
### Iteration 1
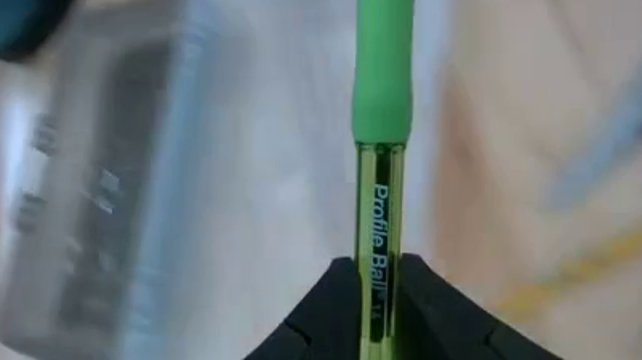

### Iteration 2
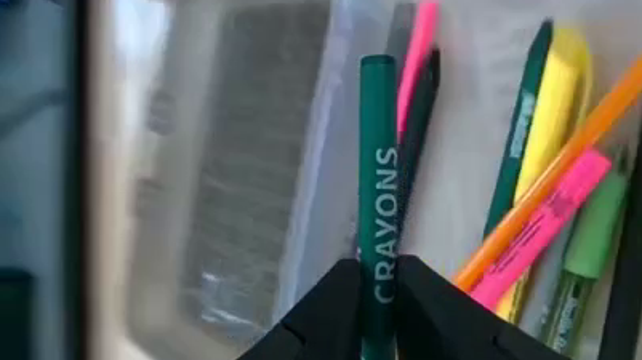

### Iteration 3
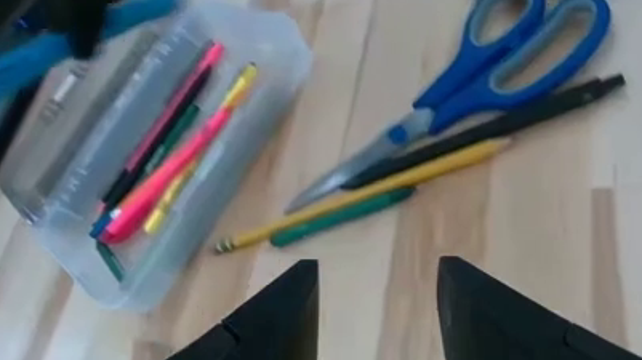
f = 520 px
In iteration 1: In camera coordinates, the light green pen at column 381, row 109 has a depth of 9.6 centimetres.
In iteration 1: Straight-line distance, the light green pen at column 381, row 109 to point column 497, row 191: 11.8 centimetres.
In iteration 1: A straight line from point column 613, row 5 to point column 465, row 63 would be 5.8 centimetres long.
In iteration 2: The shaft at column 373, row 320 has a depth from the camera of 9.4 centimetres.
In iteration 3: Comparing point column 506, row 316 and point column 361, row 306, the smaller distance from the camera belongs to point column 506, row 316.
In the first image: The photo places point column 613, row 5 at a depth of 19.1 centimetres.
